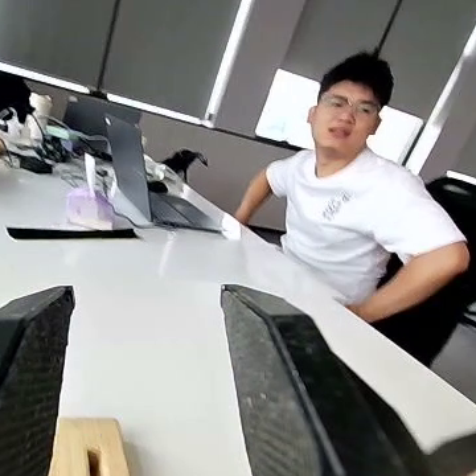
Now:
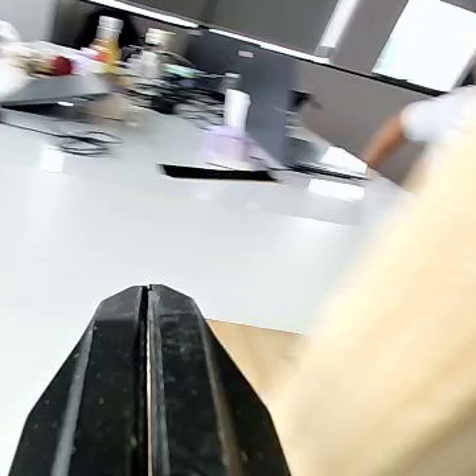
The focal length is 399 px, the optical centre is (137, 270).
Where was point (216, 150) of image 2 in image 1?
[77, 210]
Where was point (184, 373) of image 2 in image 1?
on the gripper
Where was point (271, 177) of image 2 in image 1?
[136, 235]
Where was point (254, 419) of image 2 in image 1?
on the gripper
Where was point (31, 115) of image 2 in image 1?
out of view
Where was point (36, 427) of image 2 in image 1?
on the gripper
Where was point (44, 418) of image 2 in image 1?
on the gripper
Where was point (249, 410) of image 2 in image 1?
on the gripper
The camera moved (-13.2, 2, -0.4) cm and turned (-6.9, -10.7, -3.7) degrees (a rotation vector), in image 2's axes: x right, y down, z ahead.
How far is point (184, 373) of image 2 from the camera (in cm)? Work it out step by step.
In image 1: it moves with the camera, so can't triangulate
Depth ≈ 6.3 cm
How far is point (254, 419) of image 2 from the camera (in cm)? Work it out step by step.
In image 1: it moves with the camera, so can't triangulate
Depth ≈ 6.1 cm
